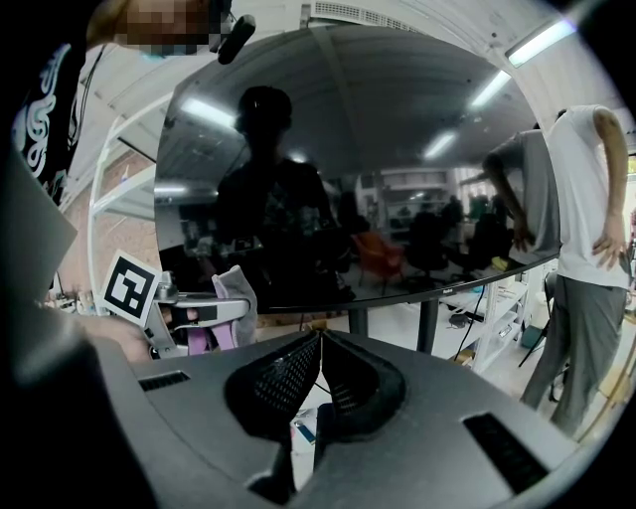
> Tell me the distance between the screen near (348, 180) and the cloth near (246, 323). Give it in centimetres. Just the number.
27.4
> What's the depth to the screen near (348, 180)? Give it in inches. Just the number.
8.8
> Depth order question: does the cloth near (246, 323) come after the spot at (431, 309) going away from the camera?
no
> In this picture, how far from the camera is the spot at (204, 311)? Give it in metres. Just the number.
0.152
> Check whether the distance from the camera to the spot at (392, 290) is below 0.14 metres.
no
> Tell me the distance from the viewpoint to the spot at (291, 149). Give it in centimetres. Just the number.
21.9
